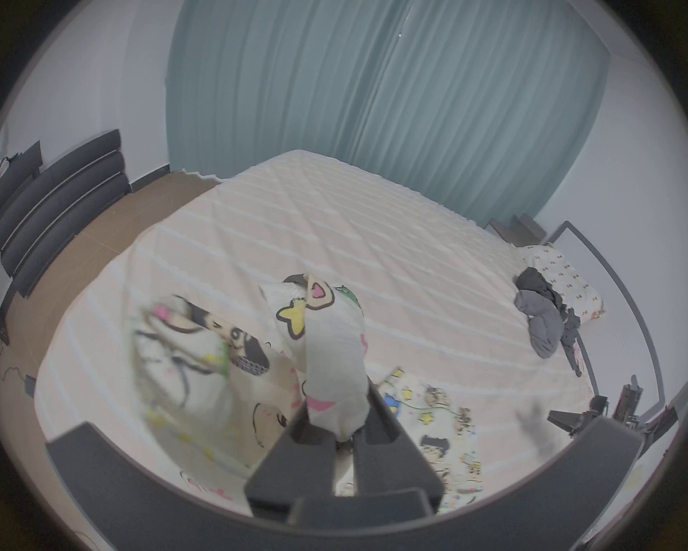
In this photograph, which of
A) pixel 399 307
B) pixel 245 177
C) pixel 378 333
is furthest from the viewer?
pixel 245 177

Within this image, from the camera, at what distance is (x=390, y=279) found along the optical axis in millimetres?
419

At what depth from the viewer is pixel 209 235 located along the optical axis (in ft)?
1.142

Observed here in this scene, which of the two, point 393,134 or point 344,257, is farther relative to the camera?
point 393,134

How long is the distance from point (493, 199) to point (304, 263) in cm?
161.9

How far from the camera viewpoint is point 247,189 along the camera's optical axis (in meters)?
0.517

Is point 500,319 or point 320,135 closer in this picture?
point 500,319

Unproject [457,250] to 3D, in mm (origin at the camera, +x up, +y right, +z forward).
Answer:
(98, 439, 641)

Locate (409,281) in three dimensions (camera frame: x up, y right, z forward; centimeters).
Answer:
(-1.2, 16.2, 43.8)

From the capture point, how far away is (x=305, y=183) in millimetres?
638

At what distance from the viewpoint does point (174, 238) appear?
314 millimetres

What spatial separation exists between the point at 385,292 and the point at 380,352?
134 millimetres

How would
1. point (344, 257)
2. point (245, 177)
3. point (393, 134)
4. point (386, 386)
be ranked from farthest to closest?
point (393, 134), point (245, 177), point (344, 257), point (386, 386)

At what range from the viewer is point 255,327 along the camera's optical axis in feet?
0.846

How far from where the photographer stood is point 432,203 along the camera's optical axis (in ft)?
3.270

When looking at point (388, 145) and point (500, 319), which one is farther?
point (388, 145)

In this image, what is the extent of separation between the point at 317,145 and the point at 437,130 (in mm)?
808

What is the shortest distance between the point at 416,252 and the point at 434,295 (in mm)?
160

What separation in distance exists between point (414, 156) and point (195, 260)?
1.346 meters

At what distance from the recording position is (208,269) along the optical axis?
29.5 cm

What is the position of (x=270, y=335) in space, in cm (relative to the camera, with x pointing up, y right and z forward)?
(-8.8, -10.7, 25.8)

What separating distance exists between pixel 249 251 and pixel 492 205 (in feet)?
5.675

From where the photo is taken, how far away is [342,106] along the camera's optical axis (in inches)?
36.00
